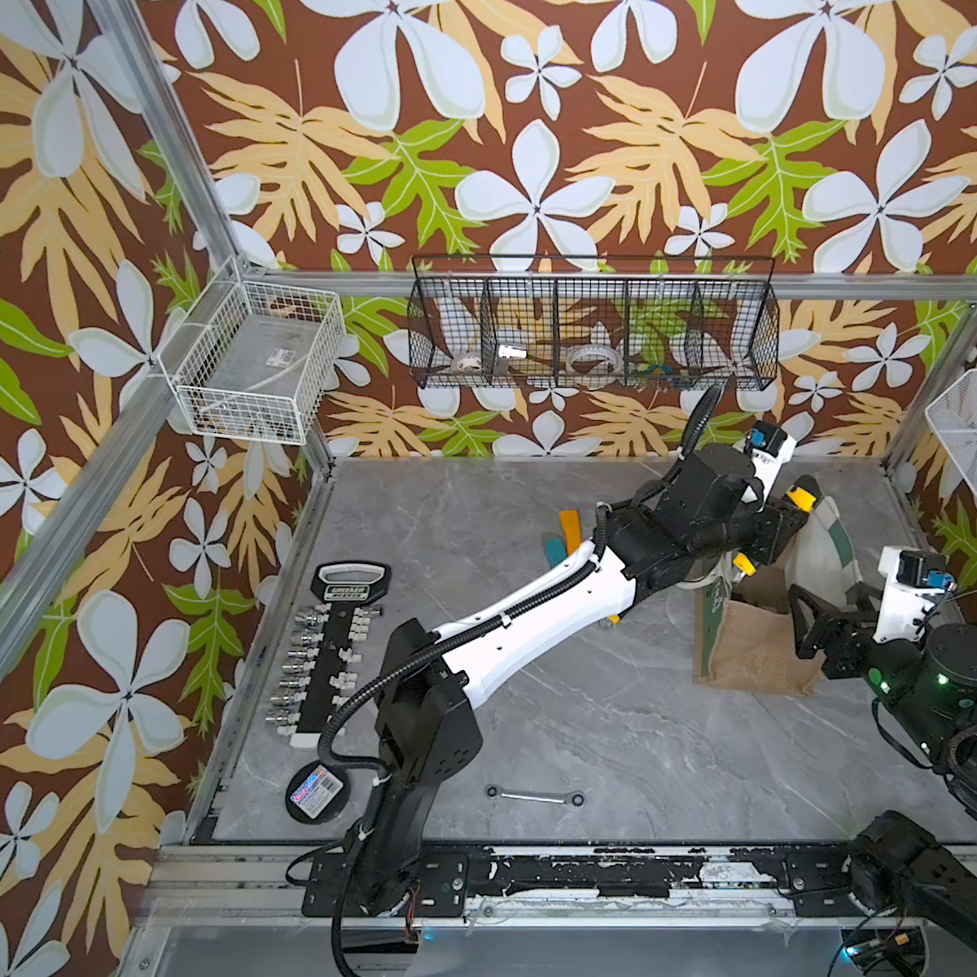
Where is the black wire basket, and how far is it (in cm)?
(641, 321), 97.9 cm
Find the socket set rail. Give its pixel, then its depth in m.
(340, 590), 1.013 m
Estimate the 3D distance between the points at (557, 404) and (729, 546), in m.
0.624
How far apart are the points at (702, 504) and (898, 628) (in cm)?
21.9
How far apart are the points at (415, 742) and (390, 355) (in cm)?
75.4
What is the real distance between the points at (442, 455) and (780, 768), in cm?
86.1
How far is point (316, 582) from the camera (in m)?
1.023
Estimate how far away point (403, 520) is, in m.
1.131
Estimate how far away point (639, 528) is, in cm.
57.2
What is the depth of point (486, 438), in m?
1.225
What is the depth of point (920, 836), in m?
0.664
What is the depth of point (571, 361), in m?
0.986
